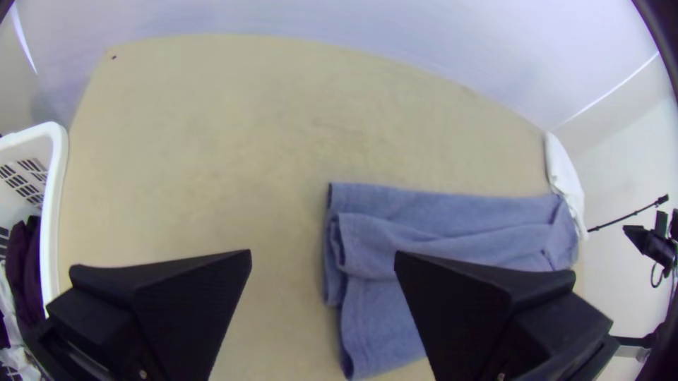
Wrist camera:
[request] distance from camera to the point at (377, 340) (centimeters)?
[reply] 18.6 centimeters
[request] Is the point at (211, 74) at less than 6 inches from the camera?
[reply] no
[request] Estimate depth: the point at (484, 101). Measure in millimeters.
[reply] 389 millimeters
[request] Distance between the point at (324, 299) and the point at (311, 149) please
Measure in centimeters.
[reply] 13.4 centimeters
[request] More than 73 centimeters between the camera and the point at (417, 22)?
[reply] no
